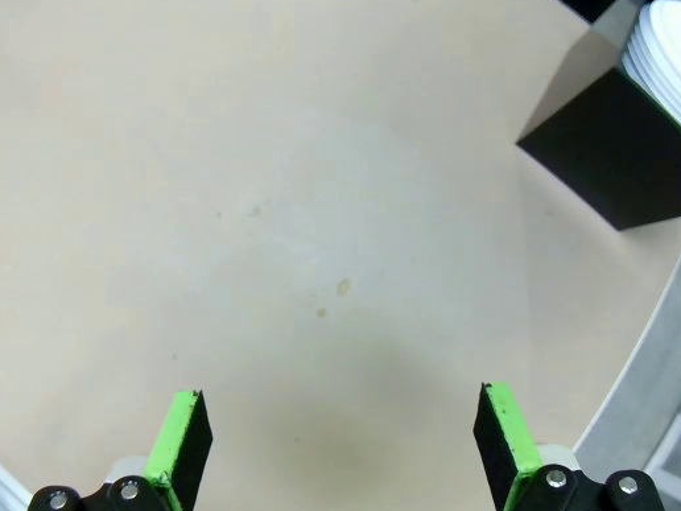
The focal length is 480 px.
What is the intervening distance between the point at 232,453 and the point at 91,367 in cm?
12.1

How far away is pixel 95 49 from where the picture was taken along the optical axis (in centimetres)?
33.2

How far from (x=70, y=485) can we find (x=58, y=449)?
30mm

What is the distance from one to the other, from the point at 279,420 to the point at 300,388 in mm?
27

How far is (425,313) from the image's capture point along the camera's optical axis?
0.327m

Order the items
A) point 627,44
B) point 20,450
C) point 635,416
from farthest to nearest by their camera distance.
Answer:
point 635,416
point 20,450
point 627,44

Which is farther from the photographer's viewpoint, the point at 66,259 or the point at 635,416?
the point at 635,416

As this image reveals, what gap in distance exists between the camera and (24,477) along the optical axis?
0.300 metres

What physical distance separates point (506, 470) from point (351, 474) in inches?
9.30

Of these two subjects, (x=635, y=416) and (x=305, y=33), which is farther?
(x=635, y=416)

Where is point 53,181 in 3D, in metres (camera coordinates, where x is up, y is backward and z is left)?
(0.059, -0.322, 0.220)

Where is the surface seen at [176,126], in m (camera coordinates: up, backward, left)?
(0.096, -0.330, 0.119)

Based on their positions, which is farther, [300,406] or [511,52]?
[511,52]

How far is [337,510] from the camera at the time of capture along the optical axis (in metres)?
0.311

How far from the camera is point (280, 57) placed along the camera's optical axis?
1.108 feet

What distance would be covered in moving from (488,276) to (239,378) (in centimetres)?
18.8

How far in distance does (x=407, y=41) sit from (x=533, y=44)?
10.9 cm

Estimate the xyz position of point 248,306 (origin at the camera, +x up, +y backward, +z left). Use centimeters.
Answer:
(-3.5, -32.1, 6.2)

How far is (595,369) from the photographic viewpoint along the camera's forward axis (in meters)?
0.329

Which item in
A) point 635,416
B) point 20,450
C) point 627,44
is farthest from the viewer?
point 635,416

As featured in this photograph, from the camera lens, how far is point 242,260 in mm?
324

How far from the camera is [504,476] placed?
4.12 inches

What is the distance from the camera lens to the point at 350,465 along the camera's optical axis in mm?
315
